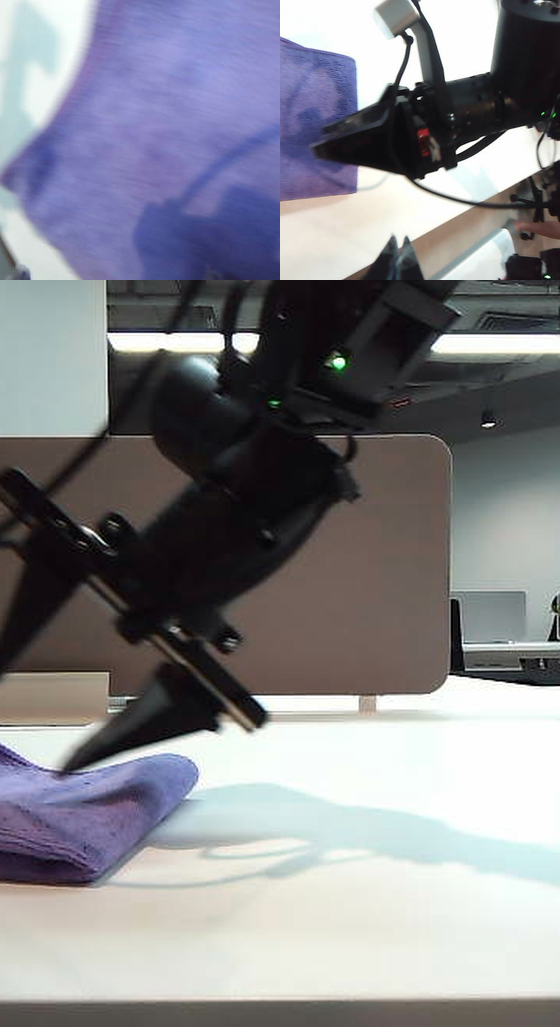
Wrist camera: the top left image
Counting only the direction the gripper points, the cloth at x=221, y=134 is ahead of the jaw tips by 39 millimetres.
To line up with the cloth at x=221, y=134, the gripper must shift right.
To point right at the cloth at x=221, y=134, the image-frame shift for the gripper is up.
